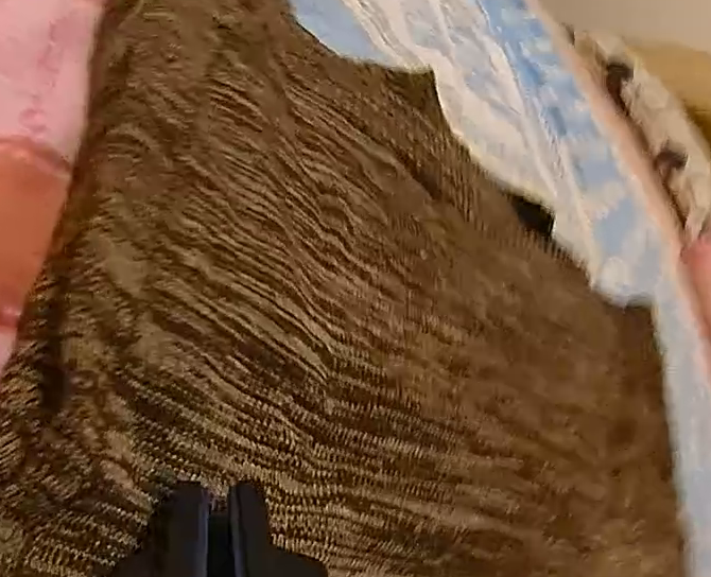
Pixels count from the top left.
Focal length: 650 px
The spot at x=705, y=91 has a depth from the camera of 1.702m.
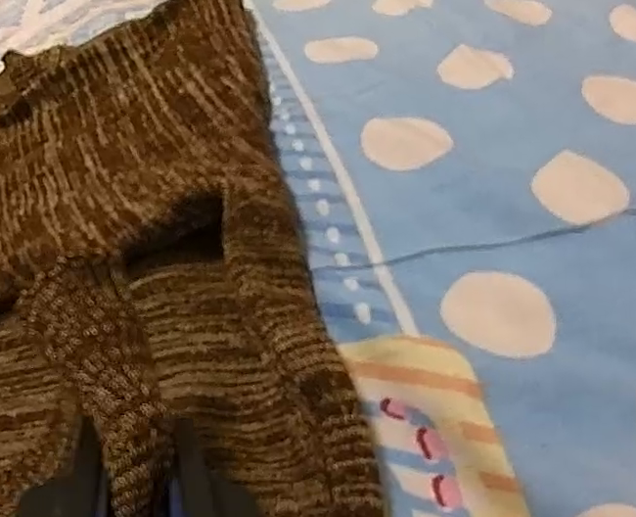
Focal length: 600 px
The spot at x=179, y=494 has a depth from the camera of 0.085m.
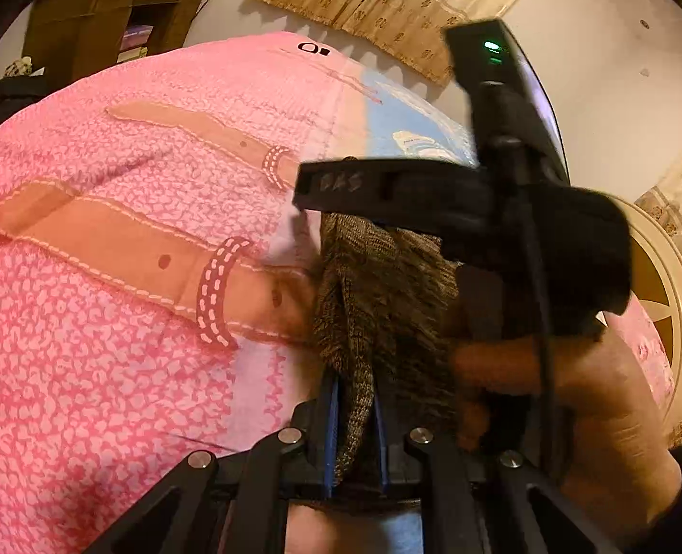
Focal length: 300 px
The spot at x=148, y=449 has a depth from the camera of 0.064m.
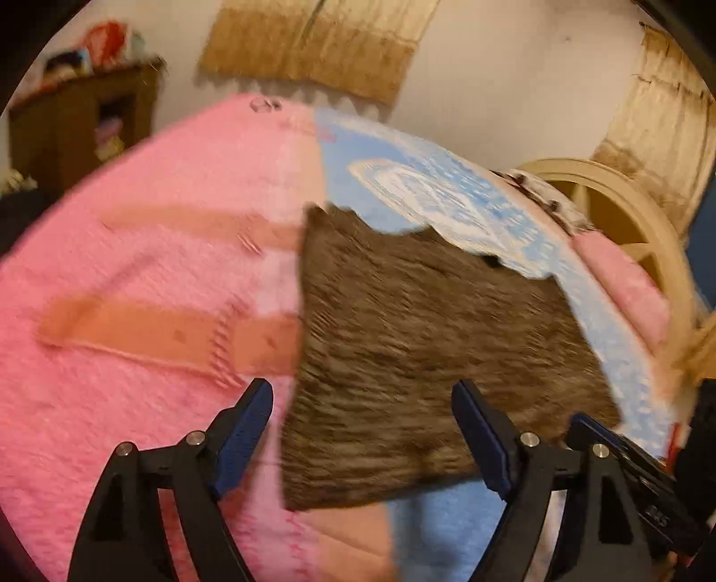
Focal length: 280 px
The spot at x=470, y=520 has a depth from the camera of 0.116m.
